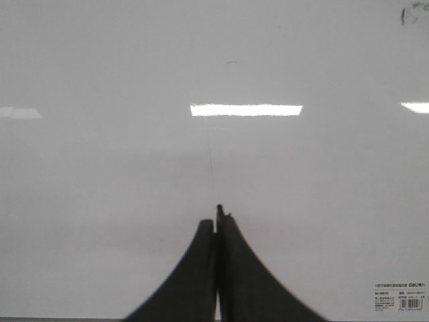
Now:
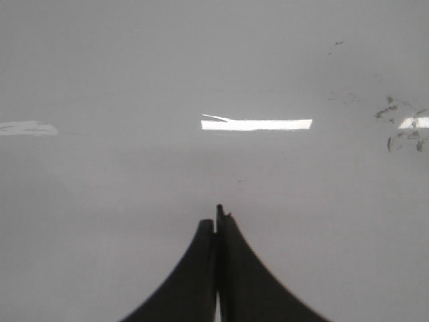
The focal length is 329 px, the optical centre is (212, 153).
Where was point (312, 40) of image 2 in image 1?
out of view
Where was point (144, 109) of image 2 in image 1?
out of view
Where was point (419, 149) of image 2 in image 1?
out of view
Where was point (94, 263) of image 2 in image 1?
[55, 162]
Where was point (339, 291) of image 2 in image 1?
[343, 190]
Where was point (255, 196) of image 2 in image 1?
[247, 80]
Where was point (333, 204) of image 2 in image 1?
[337, 88]
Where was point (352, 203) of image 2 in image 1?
[360, 87]
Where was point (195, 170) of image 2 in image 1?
[175, 49]
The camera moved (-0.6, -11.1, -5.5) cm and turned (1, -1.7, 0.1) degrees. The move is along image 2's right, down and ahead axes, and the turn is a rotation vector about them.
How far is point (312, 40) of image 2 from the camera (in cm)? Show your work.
Same point in image 1: out of view, so can't triangulate
Estimated depth ≈ 35.5 cm
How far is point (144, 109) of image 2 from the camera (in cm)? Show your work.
Same point in image 1: out of view, so can't triangulate
Estimated depth ≈ 36.9 cm
